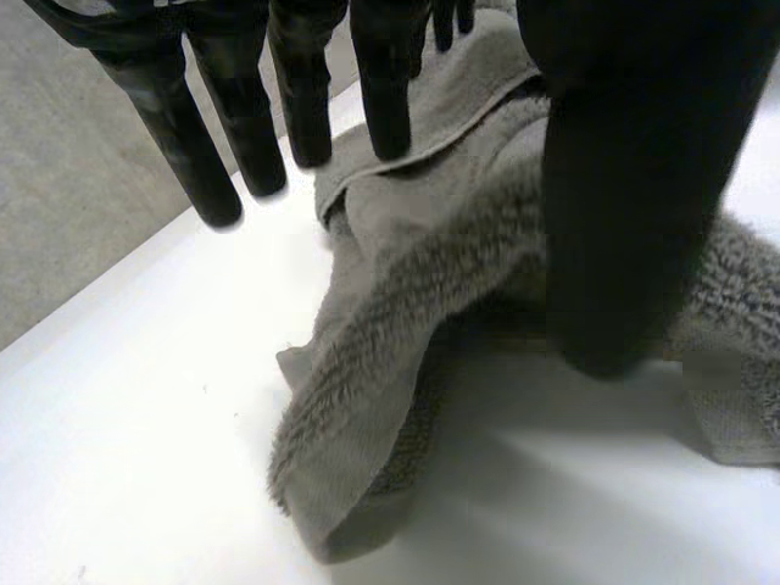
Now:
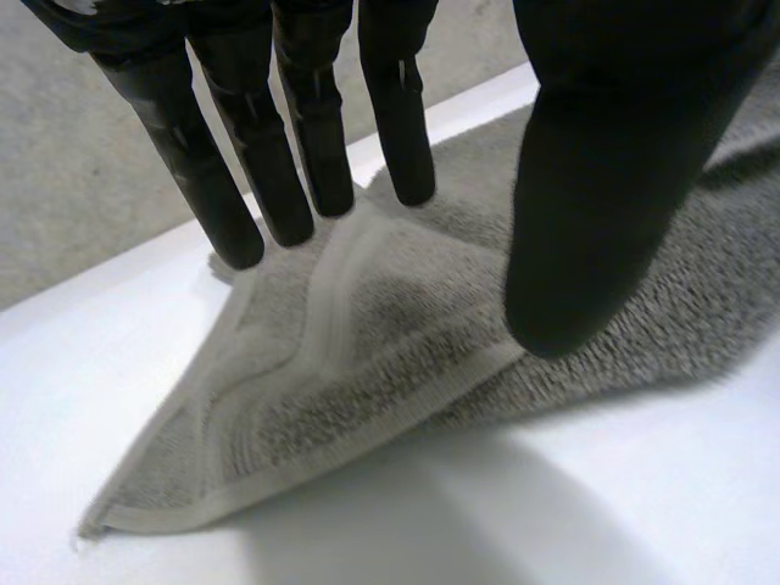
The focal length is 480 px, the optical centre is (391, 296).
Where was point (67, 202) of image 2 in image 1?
out of view
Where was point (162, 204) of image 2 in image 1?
[63, 272]
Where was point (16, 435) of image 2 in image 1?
out of view
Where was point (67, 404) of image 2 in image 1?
[20, 455]
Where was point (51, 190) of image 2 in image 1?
out of view
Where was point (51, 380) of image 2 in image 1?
[0, 444]
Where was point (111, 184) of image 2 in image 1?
[8, 266]
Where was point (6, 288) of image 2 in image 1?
out of view
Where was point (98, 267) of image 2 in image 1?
[15, 343]
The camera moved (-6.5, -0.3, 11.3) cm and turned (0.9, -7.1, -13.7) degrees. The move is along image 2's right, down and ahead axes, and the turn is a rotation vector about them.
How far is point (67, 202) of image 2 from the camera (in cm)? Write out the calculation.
Match in image 1: out of view, so can't triangulate
Depth by eye: about 57.2 cm
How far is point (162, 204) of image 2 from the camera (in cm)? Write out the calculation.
Match in image 1: (63, 272)
Lens distortion: small
Corrected for the turn = (63, 272) rotated by (-0.9, 7.1, 13.7) degrees = (156, 216)
Disparity in y = 216 - 204 = 12 px
Pixels from centre = 216 - 296 = -80 px
Depth = (focal length * move down - pixels from centre * move ahead) / disparity = (480 * (-0.3) - (-80) * 11.3) / 12 = (-144 - (-904)) / 12 = 760 / 12 = 63.3 cm
